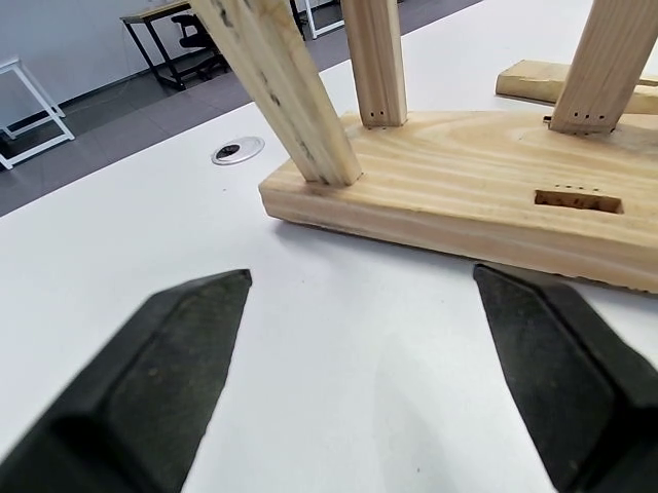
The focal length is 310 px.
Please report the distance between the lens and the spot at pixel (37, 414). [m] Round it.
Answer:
0.17
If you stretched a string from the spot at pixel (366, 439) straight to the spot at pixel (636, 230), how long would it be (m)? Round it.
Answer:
0.14
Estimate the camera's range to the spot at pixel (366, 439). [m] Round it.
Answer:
0.13
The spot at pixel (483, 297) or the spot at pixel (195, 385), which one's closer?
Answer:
spot at pixel (195, 385)
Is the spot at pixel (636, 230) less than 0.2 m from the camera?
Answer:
Yes
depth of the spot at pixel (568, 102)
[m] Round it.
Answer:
0.18
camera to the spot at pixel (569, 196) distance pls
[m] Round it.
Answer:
0.15
